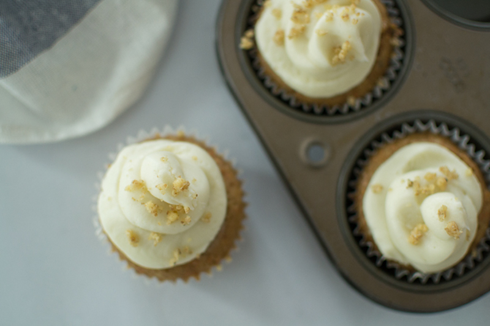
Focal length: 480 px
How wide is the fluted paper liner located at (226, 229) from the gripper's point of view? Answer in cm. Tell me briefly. Something like 6.8cm.
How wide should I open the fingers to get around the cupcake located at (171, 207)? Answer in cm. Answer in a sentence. It measures about 6.1cm.
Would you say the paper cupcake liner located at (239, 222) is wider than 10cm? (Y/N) N
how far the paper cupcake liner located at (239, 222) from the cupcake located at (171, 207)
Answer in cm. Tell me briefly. Around 4.3cm, point to point.
